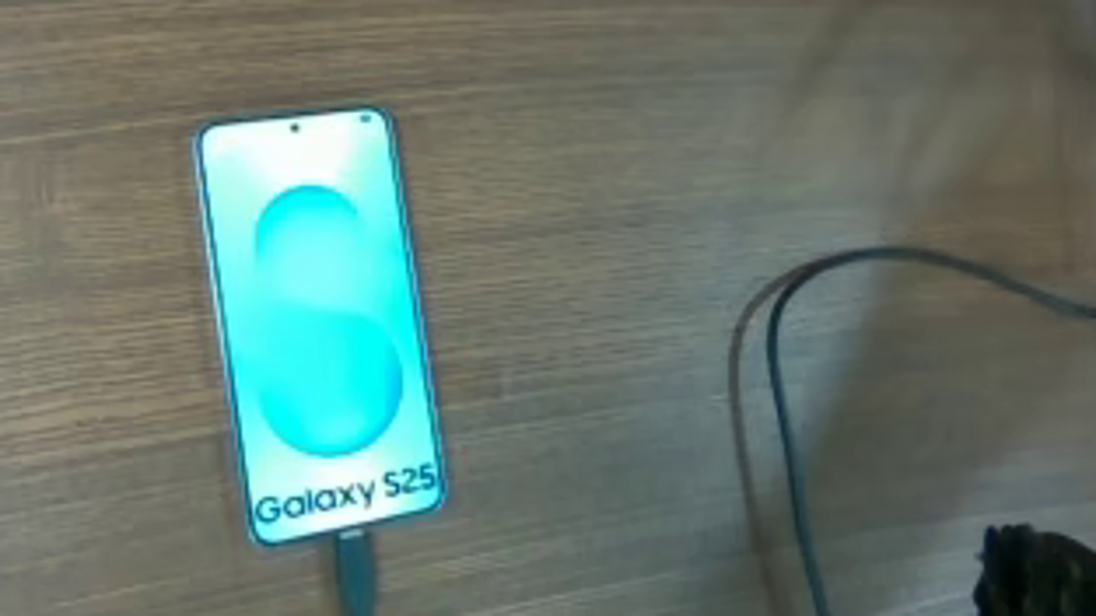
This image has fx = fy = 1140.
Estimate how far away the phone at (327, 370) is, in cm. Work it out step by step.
Physical size ≈ 14.5 cm
Edges: (289, 116), (351, 528)
Size in the image = √((351 - 289)² + (528 - 116)²) = 417 px
Distance from the camera = focal length × physical size / size in the image = 1140 × 14.5 / 417 = 39.6 cm
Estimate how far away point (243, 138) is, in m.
0.395
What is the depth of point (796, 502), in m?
0.460
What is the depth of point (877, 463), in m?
0.475
